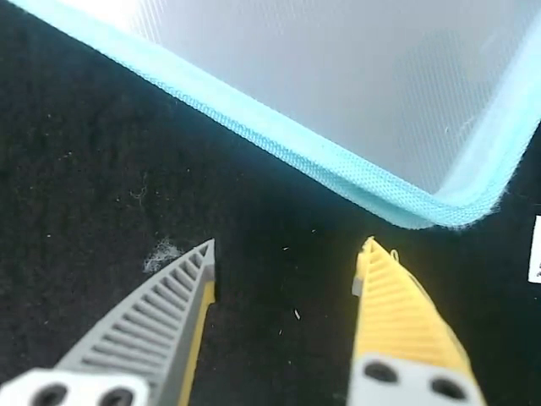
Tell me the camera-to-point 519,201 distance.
16.9 cm

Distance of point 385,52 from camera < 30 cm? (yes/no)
Yes

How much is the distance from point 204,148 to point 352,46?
7.7 cm

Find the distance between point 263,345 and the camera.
16.2 cm

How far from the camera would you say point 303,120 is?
16.5 cm

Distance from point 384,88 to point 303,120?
3.7 cm

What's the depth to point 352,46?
16.6 cm

